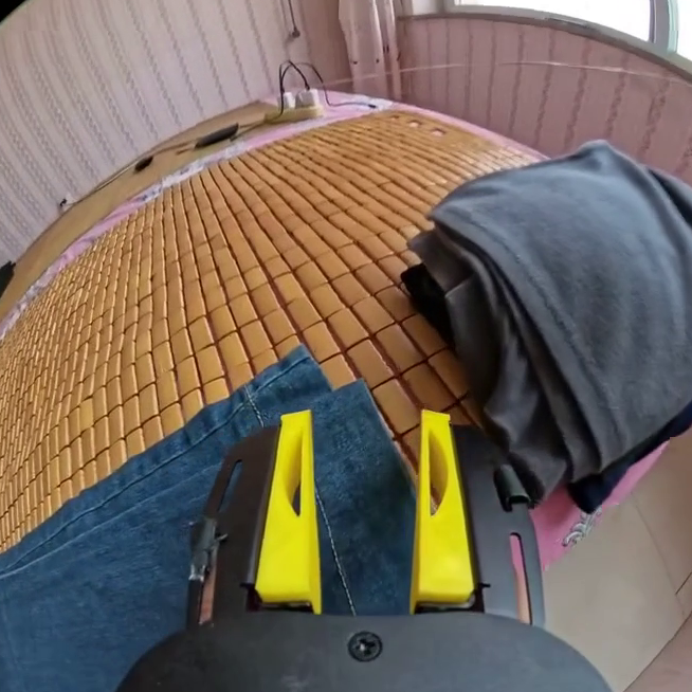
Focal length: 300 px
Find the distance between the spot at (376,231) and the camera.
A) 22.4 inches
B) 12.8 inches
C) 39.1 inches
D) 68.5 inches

B

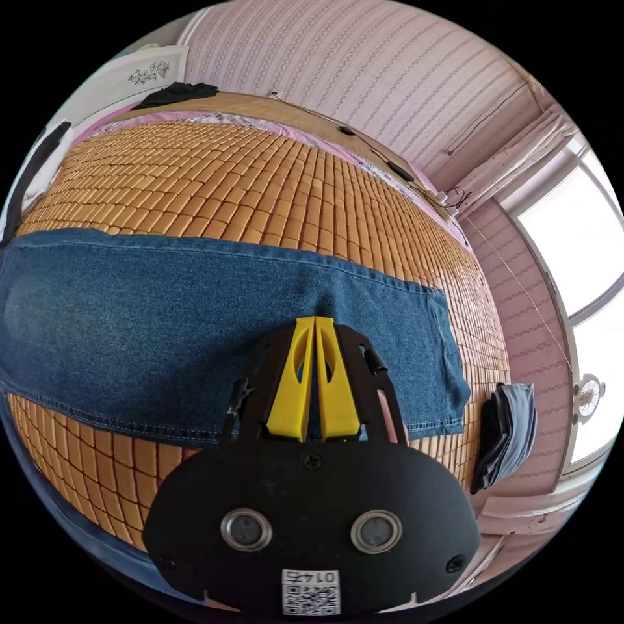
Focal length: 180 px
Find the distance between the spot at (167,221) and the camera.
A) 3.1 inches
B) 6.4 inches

B

